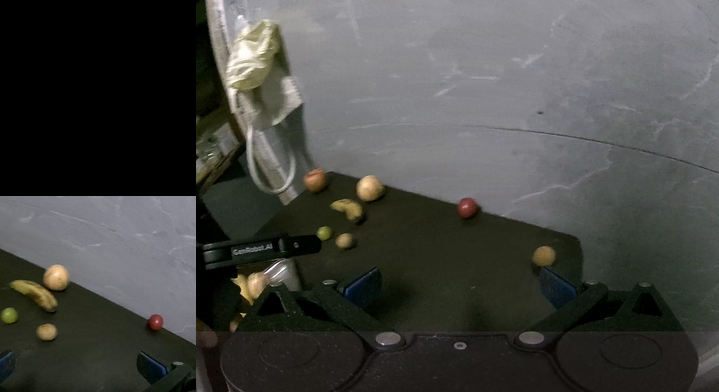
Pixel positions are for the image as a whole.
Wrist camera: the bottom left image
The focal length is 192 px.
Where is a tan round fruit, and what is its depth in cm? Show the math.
Pixel: (55, 277)
Opposite edges: (56, 264), (56, 291)
Span in the image = 291 − 264 = 27 px
True span ≈ 5.3 cm
Depth = focal length × true span / span in the image = 192 × 5.3 / 27 = 37.7 cm
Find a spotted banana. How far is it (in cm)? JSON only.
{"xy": [36, 295], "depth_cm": 34.0}
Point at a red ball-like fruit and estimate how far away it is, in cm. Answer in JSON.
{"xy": [155, 322], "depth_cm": 35.3}
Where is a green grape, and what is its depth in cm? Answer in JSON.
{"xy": [9, 315], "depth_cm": 29.9}
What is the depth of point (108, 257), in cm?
36.4
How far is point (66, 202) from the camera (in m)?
0.34
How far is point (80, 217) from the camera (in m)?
0.34
